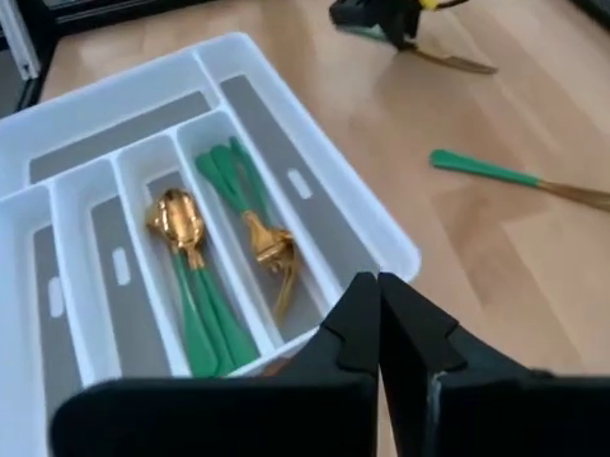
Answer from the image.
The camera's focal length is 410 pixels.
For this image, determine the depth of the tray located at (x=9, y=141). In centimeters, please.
47.2 cm
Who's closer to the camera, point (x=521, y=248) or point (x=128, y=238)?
point (x=521, y=248)
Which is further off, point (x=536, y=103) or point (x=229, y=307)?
point (x=536, y=103)
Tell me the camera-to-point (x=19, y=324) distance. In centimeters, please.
35.3 cm
